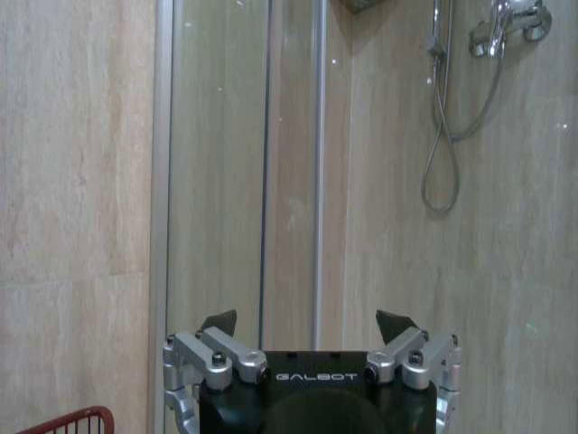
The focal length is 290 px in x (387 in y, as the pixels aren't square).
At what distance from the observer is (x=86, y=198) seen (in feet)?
2.028

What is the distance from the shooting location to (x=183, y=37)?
2.271 ft

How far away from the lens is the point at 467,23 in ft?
3.330

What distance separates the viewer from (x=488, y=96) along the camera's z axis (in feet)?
3.169

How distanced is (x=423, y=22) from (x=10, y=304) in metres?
1.356

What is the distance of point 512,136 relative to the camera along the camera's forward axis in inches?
36.13

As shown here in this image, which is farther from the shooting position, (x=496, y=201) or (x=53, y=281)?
(x=496, y=201)

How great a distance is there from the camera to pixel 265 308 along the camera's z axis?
468mm

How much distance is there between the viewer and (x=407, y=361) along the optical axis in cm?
13.5

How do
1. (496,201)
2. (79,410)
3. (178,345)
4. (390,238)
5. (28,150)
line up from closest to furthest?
(178,345), (28,150), (79,410), (496,201), (390,238)

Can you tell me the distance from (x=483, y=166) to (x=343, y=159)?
1.723ft

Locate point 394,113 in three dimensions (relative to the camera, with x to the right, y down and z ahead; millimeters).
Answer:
(411, -323, 1179)

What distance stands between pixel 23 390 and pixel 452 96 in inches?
51.97

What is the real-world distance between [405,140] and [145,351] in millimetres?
1024

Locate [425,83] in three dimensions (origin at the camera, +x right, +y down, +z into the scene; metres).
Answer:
(0.502, -0.385, 1.097)

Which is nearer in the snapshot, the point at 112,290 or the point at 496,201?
the point at 112,290

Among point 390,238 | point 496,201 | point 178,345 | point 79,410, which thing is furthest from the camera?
point 390,238

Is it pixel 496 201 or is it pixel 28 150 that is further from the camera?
pixel 496 201

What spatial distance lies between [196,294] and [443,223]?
0.862m

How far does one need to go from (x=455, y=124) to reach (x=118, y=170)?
105.0 cm

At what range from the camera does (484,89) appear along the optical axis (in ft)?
3.191

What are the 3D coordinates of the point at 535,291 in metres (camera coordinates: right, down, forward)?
(0.723, 0.160, 0.866)

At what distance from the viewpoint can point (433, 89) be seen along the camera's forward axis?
106.9cm
